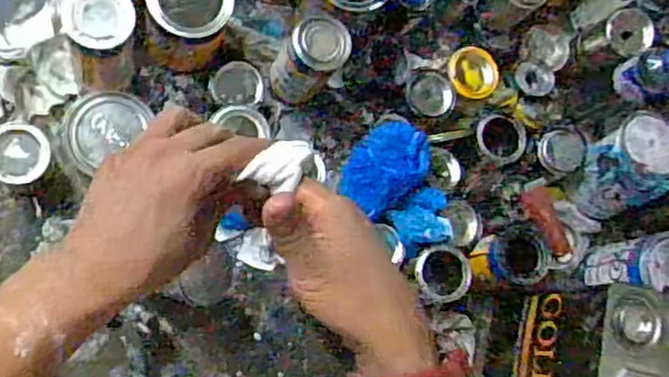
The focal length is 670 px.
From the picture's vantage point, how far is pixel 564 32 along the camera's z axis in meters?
0.99

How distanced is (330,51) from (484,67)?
25.2 cm

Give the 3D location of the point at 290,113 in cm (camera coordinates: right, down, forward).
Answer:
(-6.0, -10.2, 91.1)

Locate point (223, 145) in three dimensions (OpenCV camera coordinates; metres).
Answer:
(-0.074, -0.028, 0.441)

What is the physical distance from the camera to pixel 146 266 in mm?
410

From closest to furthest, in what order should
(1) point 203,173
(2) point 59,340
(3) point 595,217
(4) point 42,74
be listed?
(2) point 59,340
(1) point 203,173
(4) point 42,74
(3) point 595,217

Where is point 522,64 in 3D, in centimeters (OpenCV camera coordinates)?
(26.1, -17.2, 97.5)

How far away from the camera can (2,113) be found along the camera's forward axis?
825 millimetres

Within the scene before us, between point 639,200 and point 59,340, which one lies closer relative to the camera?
point 59,340

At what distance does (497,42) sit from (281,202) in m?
0.67

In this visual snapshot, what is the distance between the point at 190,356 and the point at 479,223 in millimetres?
418

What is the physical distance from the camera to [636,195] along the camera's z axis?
0.88 meters

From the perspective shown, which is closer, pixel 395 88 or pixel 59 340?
pixel 59 340

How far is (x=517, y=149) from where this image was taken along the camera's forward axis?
93.4 cm

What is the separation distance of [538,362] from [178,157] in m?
0.58

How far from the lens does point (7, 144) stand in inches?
30.25

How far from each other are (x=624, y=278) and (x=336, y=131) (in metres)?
0.43

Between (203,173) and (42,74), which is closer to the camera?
(203,173)

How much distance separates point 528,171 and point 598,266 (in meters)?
0.18

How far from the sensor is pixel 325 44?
81.8cm

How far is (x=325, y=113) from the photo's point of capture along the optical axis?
3.022ft

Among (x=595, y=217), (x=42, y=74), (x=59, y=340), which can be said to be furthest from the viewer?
(x=595, y=217)

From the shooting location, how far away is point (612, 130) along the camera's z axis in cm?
91.9
